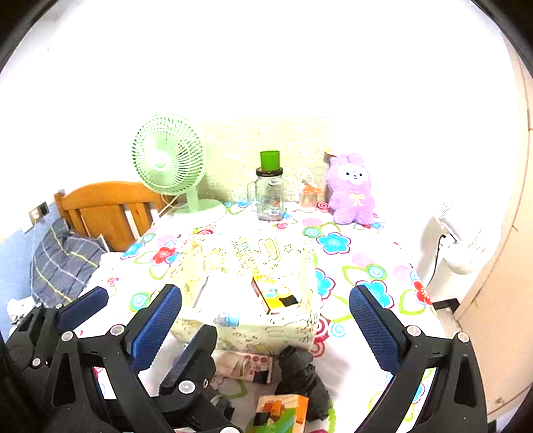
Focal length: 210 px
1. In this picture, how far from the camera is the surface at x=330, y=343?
25.0 centimetres.
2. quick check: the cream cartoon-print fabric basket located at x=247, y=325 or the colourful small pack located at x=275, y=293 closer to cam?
The cream cartoon-print fabric basket.
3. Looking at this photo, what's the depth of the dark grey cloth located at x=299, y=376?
17.9 centimetres.
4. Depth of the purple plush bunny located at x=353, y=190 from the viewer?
50.9 centimetres.
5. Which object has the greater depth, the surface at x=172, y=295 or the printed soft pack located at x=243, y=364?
The printed soft pack located at x=243, y=364.
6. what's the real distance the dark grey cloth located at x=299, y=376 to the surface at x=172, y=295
17.5 centimetres.
